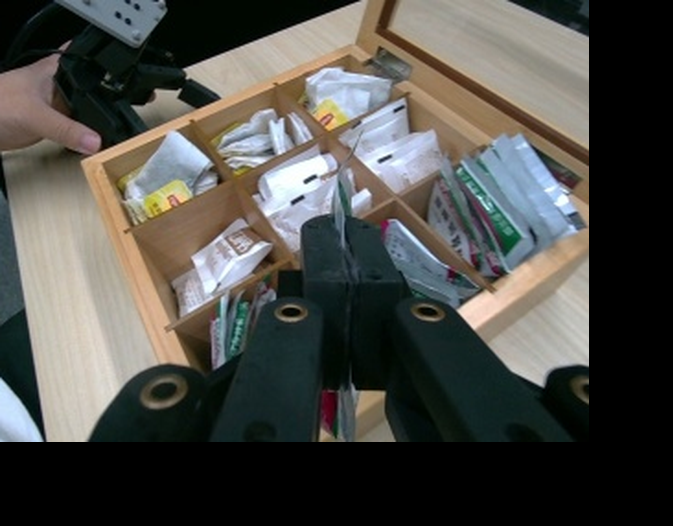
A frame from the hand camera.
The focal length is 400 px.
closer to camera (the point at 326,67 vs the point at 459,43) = point at 459,43
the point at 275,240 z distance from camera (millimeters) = 223
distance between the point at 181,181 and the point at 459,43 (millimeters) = 213
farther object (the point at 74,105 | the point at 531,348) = point at 74,105
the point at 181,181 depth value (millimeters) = 264
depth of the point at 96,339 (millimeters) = 273
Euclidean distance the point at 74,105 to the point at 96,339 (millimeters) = 178
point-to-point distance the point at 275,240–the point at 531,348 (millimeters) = 171
